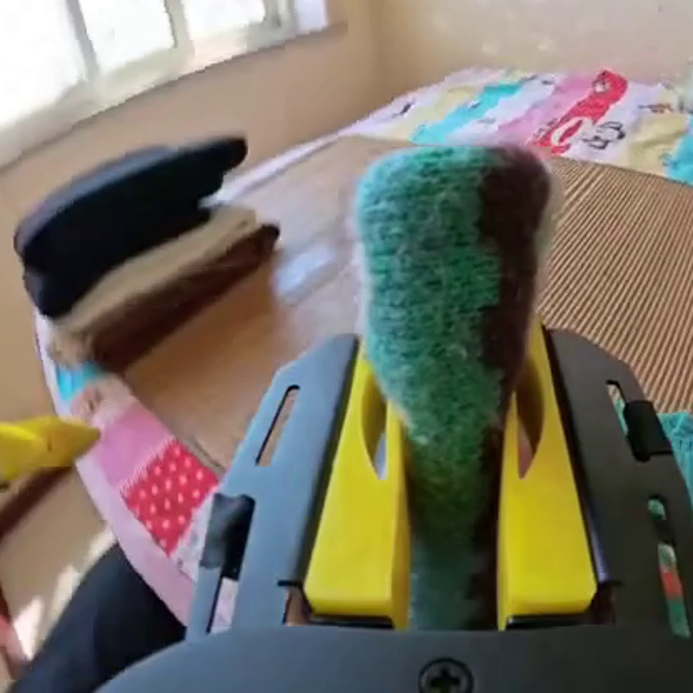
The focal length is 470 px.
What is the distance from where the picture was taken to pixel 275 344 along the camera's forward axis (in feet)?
2.193

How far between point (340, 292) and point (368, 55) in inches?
65.81

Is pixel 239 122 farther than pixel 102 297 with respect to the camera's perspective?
Yes

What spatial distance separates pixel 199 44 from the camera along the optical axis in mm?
1548

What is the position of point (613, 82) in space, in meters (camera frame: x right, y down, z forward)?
(0.862, -0.896, 1.236)

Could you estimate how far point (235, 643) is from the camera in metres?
0.052

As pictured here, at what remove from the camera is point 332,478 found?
7.9cm

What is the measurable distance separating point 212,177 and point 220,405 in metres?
0.358

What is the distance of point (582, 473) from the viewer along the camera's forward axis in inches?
2.79

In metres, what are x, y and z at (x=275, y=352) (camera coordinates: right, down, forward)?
(-0.099, 0.008, 0.656)

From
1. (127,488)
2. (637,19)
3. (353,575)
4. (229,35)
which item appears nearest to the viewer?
(353,575)

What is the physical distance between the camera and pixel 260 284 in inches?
31.22

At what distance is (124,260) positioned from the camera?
2.247ft

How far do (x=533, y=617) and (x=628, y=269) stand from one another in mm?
668

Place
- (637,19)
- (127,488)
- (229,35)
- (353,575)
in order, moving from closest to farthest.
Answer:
1. (353,575)
2. (127,488)
3. (637,19)
4. (229,35)

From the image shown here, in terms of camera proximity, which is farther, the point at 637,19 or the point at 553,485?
the point at 637,19

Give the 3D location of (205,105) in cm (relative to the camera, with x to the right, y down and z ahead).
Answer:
(-52.5, -82.4, 150.3)

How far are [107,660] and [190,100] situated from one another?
1597mm

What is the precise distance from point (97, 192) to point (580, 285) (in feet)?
2.235

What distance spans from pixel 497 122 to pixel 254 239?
810 mm

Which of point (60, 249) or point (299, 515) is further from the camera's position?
point (60, 249)

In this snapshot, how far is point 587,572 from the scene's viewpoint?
5.8 centimetres

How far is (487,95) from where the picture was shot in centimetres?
138.0
